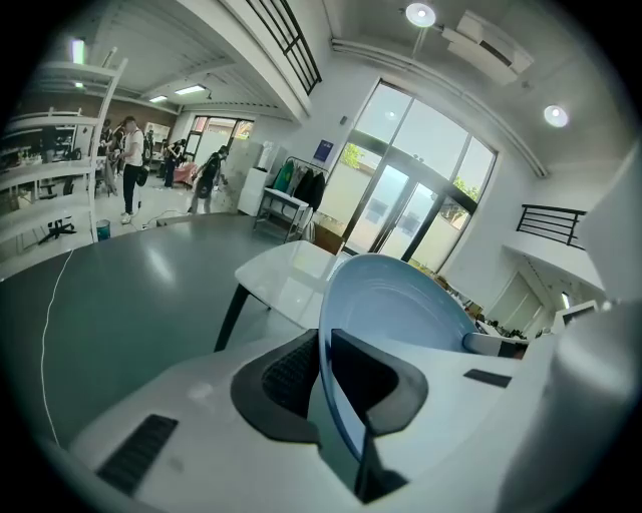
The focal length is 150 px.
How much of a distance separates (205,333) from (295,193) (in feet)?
8.907

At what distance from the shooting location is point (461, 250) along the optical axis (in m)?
2.617

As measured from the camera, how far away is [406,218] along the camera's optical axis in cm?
304.7

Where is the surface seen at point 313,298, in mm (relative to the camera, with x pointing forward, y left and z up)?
(500, 34, -142)

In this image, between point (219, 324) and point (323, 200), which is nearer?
point (219, 324)

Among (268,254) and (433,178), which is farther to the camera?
(433,178)

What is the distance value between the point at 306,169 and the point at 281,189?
637 mm

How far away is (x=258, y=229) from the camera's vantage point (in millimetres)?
2566

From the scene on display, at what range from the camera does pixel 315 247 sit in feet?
3.057

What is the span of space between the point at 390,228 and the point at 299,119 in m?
3.002

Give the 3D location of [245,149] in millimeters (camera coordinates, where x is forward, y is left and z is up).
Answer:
(2609, 1657, 2263)

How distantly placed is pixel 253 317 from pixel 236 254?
0.915 m

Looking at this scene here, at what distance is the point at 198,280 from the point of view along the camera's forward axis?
1.081m

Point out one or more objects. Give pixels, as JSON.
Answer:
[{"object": "plate", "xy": [401, 305]}]

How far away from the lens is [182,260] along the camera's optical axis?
3.838ft

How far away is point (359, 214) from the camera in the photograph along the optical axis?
10.604ft

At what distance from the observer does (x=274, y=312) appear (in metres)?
1.172

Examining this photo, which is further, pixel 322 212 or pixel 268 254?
pixel 322 212
